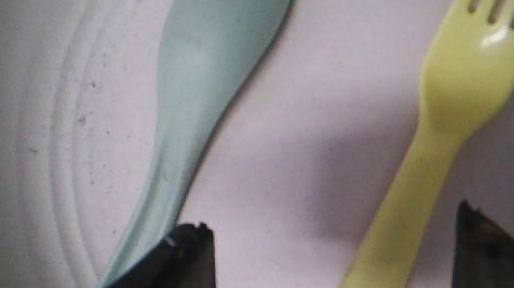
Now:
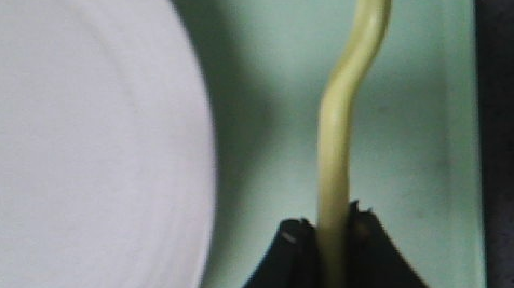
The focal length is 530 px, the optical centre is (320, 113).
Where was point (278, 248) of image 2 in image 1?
on the gripper
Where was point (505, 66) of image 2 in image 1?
out of view
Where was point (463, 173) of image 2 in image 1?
out of view
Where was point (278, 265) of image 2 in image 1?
on the gripper
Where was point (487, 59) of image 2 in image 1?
out of view
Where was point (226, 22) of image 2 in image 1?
out of view
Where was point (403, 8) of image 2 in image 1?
out of view
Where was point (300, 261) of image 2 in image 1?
on the gripper
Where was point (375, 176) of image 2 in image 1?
out of view
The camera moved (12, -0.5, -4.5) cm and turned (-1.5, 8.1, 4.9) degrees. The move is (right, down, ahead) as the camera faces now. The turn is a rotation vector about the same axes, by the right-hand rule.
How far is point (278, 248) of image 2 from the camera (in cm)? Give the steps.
Same point in image 1: it moves with the camera, so can't triangulate
Depth: about 9.8 cm
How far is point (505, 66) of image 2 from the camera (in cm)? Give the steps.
Same point in image 1: out of view, so can't triangulate
Depth: about 19.0 cm
